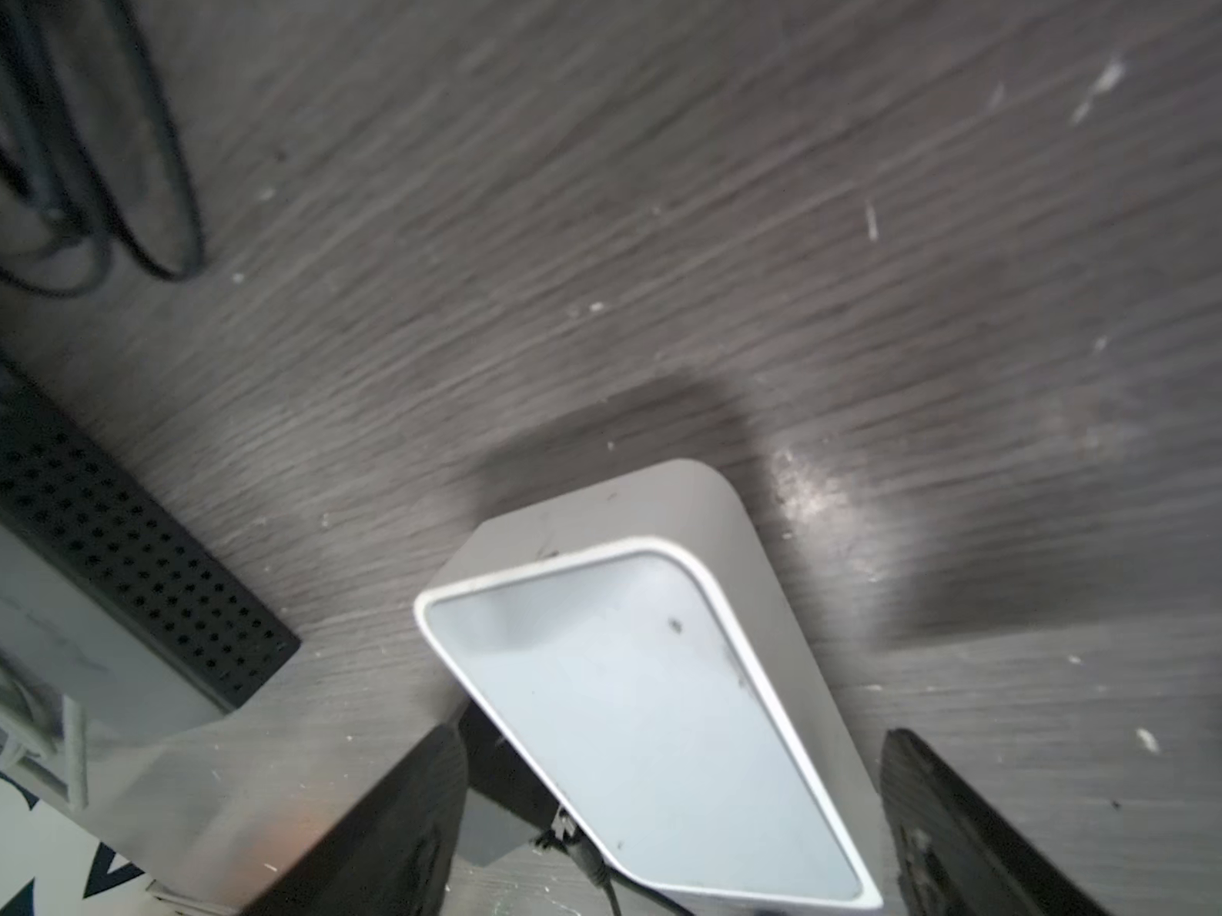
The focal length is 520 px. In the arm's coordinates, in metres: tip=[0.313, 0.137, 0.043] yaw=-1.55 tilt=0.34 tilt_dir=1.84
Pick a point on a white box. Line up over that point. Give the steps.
White box: at (604, 616)
Spot straight below the gripper: (676, 727)
Error right in the picture ≈ -0.013 m
Error up in the picture ≈ 0.024 m
Picture right, in the arm's axes = (cos(yaw), sin(yaw)) = (cos(-1.55), sin(-1.55)) = (0.021, -1.000)
Picture up, in the arm's axes = (-sin(yaw), cos(yaw)) = (1.000, 0.021)
Move = error right × picture right + error up × picture up = -0.013 × (0.021, -1.000) + 0.024 × (1.000, 0.021) = (0.024, 0.014) m
Target = tip + move = (0.313, 0.137) + (0.024, 0.014) = (0.337, 0.151) m
Length of the move = √(0.024² + 0.014²) = 0.028 m
Already lined up (within 0.02 m)? 0.028 ≥ 0.02, so no
